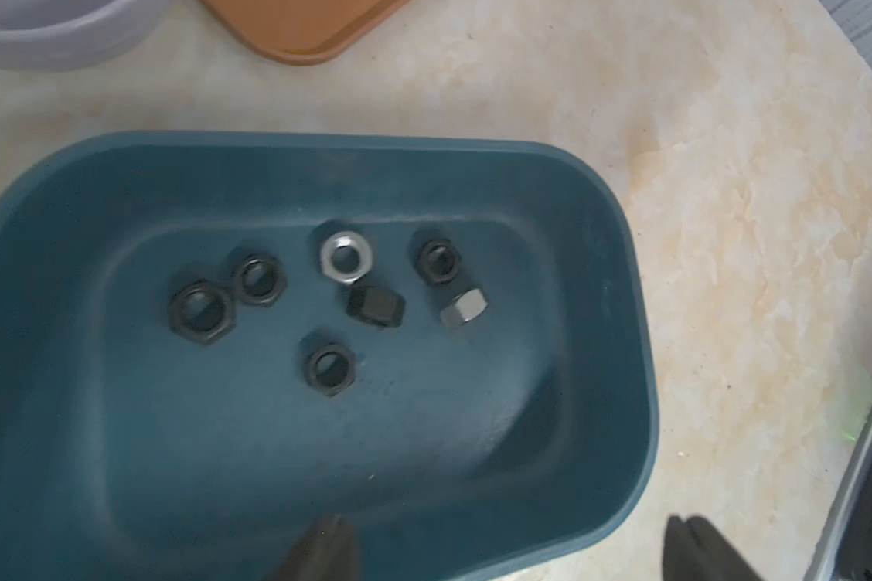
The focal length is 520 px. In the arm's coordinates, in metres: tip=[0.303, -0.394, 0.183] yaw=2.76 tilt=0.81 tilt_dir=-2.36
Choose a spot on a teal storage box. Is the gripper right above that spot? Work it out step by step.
Teal storage box: pixel (297, 470)
Spot straight below the gripper: (360, 439)
Error right in the image ≈ -0.027 m
Error up in the image ≈ -0.011 m
Image right, in the arm's axes = (cos(yaw), sin(yaw)) = (cos(2.76), sin(2.76)) = (-0.928, 0.372)
Image up, in the arm's axes = (-sin(yaw), cos(yaw)) = (-0.372, -0.928)
Move = error right × image right + error up × image up = -0.027 × (-0.928, 0.372) + (-0.011) × (-0.372, -0.928) = (0.029, 0.000) m
Target = tip + move = (0.303, -0.394) + (0.029, 0.000) = (0.332, -0.394) m
Distance to move = √(0.029² + 0.000²) = 0.029 m
Lined up (within 0.02 m)? 0.029 ≥ 0.02, so no
